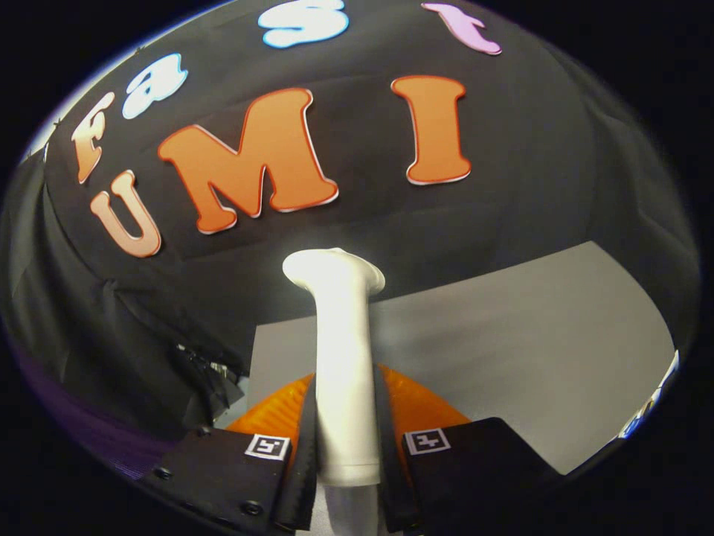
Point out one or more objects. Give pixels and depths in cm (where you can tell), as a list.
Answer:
- dark garment [118, 350]
- grey table [535, 350]: 16.7 cm
- steamer [340, 357]

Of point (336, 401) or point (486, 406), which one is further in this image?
point (486, 406)

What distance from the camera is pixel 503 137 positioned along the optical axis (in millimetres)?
429

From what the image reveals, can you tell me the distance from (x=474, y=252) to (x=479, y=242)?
4.0cm

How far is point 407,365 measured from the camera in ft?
0.62

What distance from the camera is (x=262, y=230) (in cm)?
53.9

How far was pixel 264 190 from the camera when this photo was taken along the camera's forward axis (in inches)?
18.78

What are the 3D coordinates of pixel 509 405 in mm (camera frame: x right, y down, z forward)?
(124, 123, 134)

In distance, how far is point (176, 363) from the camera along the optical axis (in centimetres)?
77.1

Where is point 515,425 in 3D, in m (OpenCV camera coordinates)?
(0.127, 0.138, 0.118)

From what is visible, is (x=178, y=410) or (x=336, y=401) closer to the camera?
(x=336, y=401)

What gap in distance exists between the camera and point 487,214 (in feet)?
1.85

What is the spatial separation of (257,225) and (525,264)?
0.53 metres

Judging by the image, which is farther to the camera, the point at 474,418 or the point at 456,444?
the point at 474,418

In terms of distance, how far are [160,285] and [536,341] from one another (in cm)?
97.0

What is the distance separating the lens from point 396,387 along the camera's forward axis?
0.11m

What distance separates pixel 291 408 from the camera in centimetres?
9.1

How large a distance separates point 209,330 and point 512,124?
125.9 centimetres
